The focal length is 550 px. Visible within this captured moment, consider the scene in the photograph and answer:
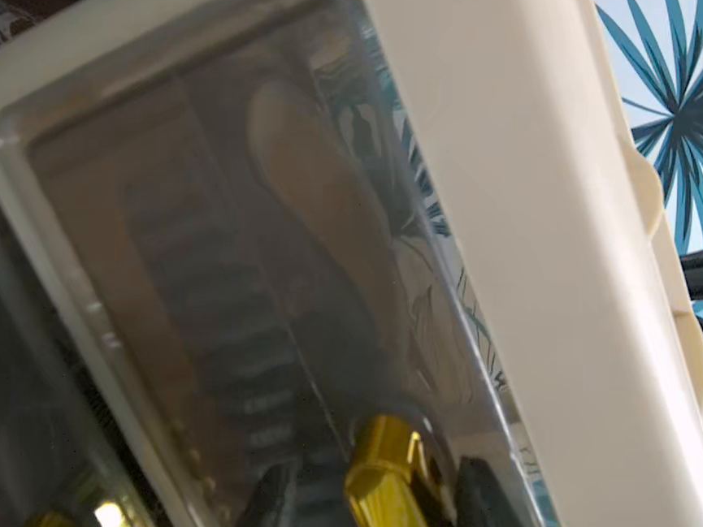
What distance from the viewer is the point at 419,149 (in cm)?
7.7

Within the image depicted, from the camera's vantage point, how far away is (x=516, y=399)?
9.2 centimetres

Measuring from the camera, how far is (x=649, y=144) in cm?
69.6

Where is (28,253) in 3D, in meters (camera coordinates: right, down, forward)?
(-0.051, -0.002, 0.090)

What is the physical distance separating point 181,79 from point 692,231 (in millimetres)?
748

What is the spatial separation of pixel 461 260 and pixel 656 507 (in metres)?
0.053

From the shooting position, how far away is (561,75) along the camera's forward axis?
0.070 metres

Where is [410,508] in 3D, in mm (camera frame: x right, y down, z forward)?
(9, 33, 87)

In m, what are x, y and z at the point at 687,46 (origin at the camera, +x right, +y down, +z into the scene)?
(0.453, -0.274, 0.685)

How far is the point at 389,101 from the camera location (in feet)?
0.246

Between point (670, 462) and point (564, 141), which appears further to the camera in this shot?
point (670, 462)

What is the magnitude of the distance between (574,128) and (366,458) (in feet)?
0.181

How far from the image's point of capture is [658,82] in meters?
0.696

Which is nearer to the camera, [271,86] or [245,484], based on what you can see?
[271,86]

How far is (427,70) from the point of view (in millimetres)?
71

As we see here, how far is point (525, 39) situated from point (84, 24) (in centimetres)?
6.1

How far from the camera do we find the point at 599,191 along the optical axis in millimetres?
76

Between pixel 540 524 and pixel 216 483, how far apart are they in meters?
0.058

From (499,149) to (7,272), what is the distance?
81 mm

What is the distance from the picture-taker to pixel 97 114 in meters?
0.080
